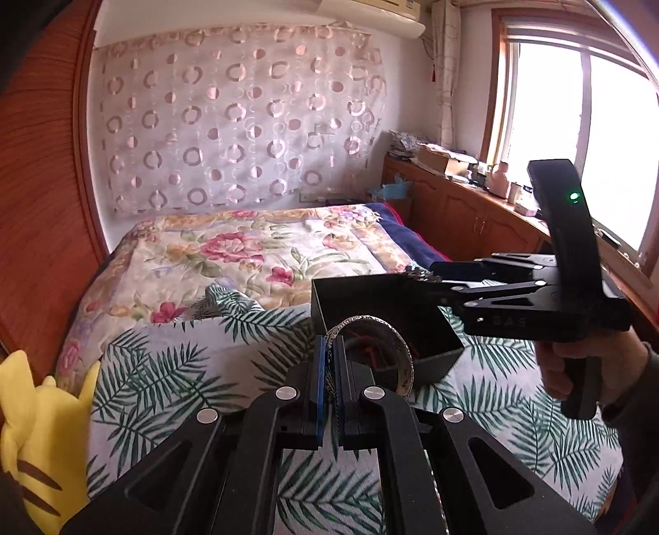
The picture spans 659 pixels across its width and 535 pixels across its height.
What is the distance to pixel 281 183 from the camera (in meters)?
1.893

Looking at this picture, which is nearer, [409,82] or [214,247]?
[214,247]

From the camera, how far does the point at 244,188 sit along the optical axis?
1.801 metres

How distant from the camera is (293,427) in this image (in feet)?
0.221

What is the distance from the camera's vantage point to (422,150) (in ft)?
5.343

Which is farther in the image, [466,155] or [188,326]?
[466,155]

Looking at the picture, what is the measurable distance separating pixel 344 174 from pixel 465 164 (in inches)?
39.03

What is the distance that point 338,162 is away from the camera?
1.921 m

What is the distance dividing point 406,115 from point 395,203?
933 mm

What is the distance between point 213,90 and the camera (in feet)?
4.157

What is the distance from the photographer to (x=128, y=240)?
0.898 metres

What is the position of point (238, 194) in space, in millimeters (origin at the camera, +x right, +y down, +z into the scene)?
(-705, -673, 1812)

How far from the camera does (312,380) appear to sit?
88mm

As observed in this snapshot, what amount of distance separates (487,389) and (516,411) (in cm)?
5.0

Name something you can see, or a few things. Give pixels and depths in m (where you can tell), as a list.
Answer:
- floral quilt (246,246): 0.997 m
- open black box (350,288): 0.292 m
- comb (414,272)
- silver bangle (387,329)
- wooden cabinet (473,214): 1.334 m
- yellow plush toy (41,431)

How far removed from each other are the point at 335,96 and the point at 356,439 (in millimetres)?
2104

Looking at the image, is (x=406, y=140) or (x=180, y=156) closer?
(x=180, y=156)

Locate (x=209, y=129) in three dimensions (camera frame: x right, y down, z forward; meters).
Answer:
(-0.860, -1.079, 1.434)
